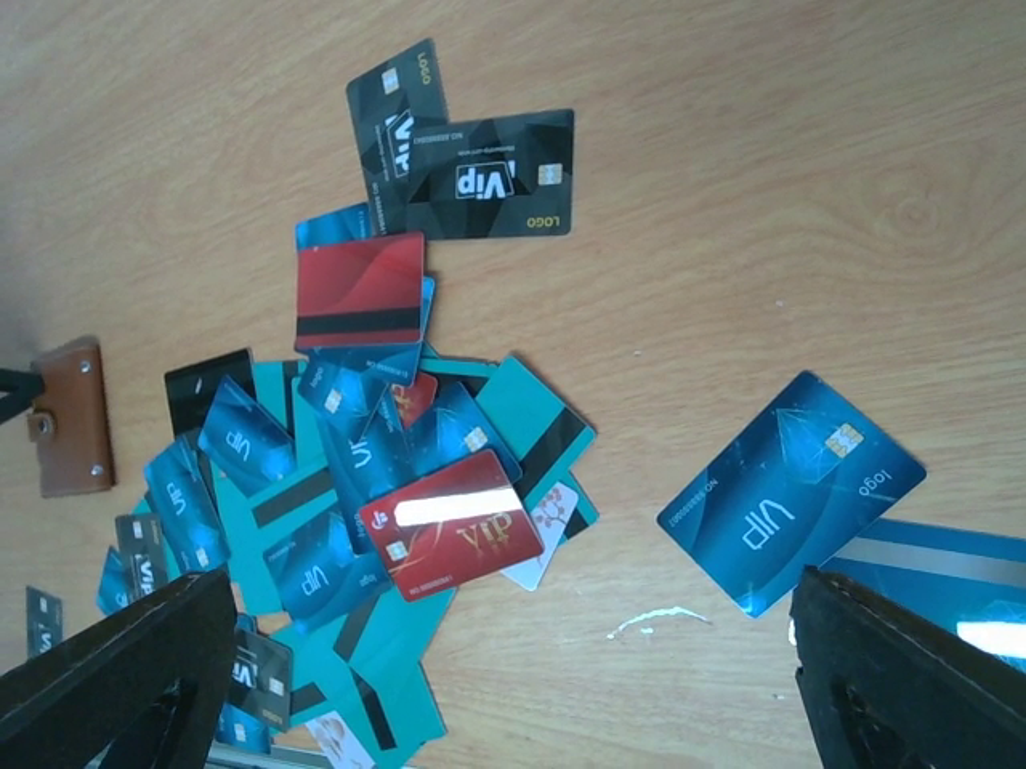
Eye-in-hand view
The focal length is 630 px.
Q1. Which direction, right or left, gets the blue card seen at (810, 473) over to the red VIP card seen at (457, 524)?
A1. left

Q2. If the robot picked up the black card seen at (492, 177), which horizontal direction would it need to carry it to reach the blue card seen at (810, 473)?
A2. right

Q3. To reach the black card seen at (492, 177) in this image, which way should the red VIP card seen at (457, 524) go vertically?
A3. up

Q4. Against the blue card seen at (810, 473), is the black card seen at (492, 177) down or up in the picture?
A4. up

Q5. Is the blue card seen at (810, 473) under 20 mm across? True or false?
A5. false

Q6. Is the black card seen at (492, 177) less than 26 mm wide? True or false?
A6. false

